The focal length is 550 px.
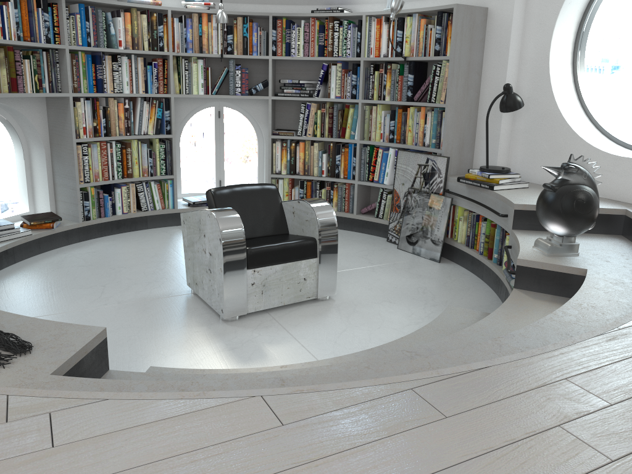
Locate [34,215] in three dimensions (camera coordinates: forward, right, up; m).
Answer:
(4.63, -2.38, 0.04)

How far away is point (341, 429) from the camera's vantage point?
1177mm

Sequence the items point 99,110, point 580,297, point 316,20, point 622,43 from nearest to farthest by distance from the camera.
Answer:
point 580,297 < point 99,110 < point 316,20 < point 622,43

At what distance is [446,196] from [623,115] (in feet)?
67.0

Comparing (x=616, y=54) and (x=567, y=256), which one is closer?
(x=567, y=256)

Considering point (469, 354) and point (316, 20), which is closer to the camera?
point (469, 354)

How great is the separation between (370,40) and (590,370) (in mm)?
4086

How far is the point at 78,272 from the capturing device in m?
4.08

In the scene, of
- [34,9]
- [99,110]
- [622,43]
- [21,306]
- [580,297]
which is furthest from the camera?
[622,43]

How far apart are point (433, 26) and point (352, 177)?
1562mm

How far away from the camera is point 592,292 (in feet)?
8.21

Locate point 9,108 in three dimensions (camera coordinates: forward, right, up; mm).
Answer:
(4516, -2530, 922)

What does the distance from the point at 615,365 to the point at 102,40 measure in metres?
4.59

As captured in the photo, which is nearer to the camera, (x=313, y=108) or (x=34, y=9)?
(x=34, y=9)

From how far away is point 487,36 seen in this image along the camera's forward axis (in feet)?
14.7

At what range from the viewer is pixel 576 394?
1340 millimetres

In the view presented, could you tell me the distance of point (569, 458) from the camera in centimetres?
110

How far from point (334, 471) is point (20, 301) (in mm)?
3147

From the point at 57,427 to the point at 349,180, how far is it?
4352mm

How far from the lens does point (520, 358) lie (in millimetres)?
1507

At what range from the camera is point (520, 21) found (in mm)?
4285

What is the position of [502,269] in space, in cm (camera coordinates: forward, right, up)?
(387, 132, -35)

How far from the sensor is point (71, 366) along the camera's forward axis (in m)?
1.81
